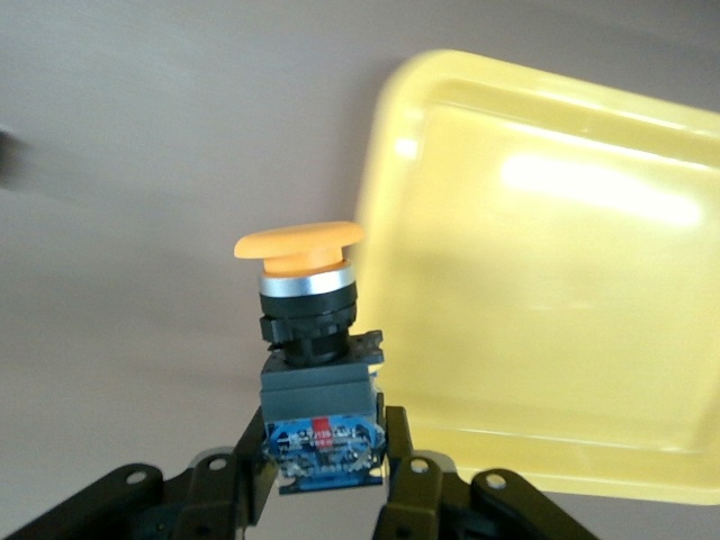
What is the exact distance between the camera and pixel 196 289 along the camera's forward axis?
0.273 m

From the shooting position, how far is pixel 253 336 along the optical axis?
28.4 centimetres

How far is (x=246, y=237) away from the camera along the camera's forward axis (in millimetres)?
133

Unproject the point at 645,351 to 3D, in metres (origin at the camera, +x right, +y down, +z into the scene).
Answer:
(0.209, 0.059, 0.320)

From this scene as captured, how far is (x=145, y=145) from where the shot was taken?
0.249m

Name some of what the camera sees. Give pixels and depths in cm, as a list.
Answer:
- yellow button [306, 294]: 12.5 cm

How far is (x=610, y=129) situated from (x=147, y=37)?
0.274m

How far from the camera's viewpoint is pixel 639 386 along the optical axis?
32.7cm

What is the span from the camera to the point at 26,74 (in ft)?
0.766

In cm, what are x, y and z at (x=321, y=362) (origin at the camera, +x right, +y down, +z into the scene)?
(-1.2, 2.7, 12.8)

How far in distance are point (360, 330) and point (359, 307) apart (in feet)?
0.056

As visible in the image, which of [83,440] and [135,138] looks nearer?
[135,138]

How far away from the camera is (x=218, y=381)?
0.289 meters

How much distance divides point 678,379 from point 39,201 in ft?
1.488

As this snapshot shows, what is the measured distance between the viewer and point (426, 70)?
0.230 metres

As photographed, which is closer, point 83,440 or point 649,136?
point 649,136

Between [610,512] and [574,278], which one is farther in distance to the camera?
[610,512]

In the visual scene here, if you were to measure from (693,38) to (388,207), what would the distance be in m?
0.218
